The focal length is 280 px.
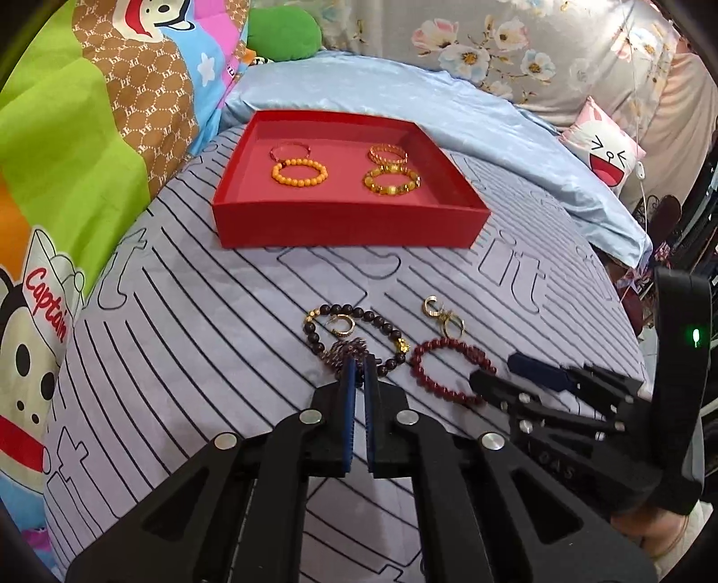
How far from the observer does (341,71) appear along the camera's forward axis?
2.059 feet

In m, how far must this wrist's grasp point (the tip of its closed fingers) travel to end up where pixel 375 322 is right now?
0.074

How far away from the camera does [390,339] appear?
0.649 ft

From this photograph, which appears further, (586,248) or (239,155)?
(586,248)

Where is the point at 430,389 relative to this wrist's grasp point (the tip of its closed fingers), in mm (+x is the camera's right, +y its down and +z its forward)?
(50, 33, 48)

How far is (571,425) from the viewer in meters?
0.096

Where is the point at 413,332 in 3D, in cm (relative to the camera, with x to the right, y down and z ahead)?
(4.2, 3.0, 20.5)

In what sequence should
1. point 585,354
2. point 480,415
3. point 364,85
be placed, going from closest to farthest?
point 480,415, point 585,354, point 364,85

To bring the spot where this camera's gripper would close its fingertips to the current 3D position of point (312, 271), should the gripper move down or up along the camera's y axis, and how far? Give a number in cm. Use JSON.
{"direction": "up", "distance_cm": 5.2}

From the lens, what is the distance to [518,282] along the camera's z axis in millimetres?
259

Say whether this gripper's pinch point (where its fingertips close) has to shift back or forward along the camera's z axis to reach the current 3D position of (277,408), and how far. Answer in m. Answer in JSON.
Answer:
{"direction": "forward", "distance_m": 0.025}

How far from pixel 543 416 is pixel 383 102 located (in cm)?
56.0

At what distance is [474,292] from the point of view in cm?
23.9

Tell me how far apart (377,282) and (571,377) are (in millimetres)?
171

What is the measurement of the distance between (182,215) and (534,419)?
0.329m

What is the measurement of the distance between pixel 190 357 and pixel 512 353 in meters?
0.252

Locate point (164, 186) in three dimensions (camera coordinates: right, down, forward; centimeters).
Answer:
(-23.8, -13.0, 26.1)

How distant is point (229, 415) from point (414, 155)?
390 mm

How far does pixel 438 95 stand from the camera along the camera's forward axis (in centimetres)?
62.9

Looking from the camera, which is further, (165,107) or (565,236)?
(565,236)

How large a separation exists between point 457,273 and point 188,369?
0.237 m

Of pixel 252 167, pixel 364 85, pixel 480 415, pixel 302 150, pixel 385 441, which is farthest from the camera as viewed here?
pixel 364 85

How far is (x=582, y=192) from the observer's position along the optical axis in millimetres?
475

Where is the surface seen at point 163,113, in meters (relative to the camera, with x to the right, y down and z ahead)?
(-0.242, -0.222, 0.223)

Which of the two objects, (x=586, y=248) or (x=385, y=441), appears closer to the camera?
(x=385, y=441)

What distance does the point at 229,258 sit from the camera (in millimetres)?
213

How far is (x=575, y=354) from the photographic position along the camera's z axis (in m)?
0.216
